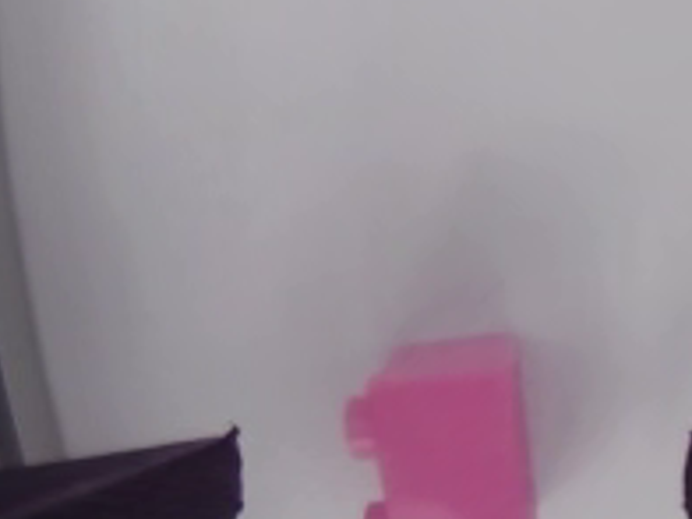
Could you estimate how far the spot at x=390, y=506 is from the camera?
10.5 cm

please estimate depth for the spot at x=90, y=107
14.6 cm

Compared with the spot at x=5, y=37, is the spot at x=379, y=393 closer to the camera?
yes

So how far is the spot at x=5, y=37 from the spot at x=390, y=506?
11.8 cm

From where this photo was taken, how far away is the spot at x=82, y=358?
14.9 cm

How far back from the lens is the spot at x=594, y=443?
12.9 cm

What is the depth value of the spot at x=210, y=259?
14.2 cm

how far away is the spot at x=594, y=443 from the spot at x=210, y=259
7.4 cm

